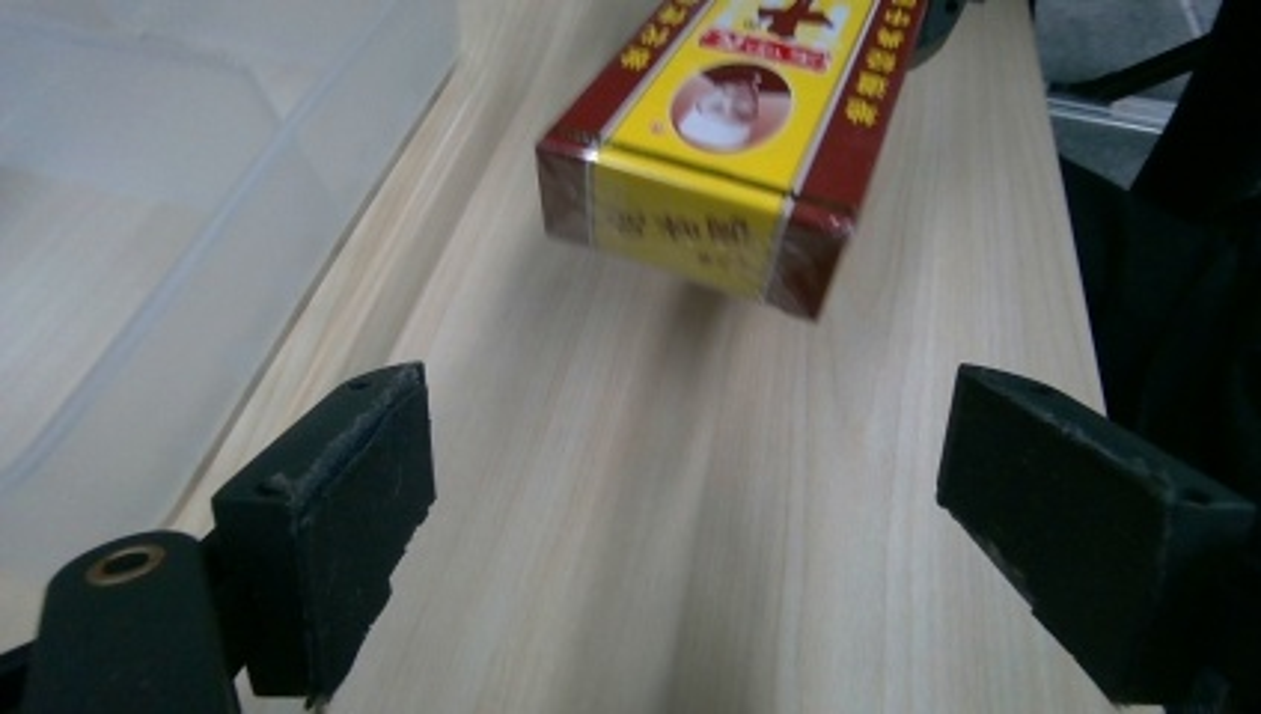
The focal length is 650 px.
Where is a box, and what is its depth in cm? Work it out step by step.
Location: (706, 156)
Endpoints: (600, 74), (872, 161)
Size in the image = sqrt((872 - 600)^2 + (161 - 74)^2) = 286 px
Physical size: about 5.9 cm
Depth = focal length * physical size / size in the image = 650 * 5.9 / 286 = 13.4 cm
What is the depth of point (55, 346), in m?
0.174
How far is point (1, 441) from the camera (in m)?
0.161
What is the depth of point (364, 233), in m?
0.201
